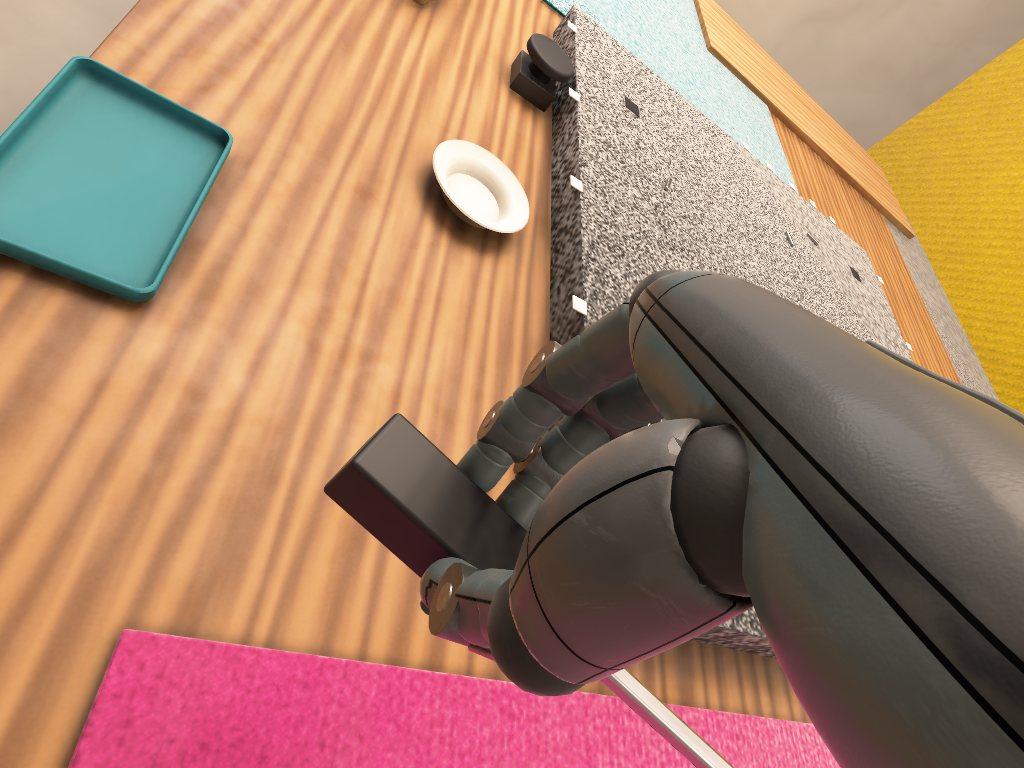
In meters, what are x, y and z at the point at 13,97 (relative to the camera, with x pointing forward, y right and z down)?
(1.089, -0.944, -0.542)

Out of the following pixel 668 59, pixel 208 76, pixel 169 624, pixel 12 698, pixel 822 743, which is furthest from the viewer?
pixel 668 59

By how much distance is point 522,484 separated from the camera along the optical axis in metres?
0.212

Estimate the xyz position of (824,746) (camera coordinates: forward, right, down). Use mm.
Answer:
(509, 276, 321)

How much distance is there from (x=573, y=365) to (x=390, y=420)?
0.223ft

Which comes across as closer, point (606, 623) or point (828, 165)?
point (606, 623)

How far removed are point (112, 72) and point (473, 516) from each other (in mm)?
403

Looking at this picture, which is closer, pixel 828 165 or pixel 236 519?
pixel 236 519

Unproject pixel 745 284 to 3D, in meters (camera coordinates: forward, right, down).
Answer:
(0.118, 0.048, -0.020)

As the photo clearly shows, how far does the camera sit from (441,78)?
64.0 cm

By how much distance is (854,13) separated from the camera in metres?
2.700

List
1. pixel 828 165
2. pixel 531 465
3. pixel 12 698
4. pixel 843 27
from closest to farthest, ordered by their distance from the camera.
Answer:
pixel 531 465 < pixel 12 698 < pixel 828 165 < pixel 843 27

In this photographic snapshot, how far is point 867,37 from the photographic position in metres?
2.783

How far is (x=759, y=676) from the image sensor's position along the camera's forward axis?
512 millimetres

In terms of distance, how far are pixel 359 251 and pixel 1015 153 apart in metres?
2.455

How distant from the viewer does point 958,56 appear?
2.836m

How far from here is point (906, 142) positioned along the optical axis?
7.591 ft

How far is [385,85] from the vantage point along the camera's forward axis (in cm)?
57.5

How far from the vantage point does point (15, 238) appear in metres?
0.315

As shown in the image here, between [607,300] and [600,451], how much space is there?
0.459 metres

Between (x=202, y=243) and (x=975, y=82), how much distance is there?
283.4cm

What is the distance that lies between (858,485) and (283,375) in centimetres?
36.2

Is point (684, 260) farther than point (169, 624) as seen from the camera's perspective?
Yes
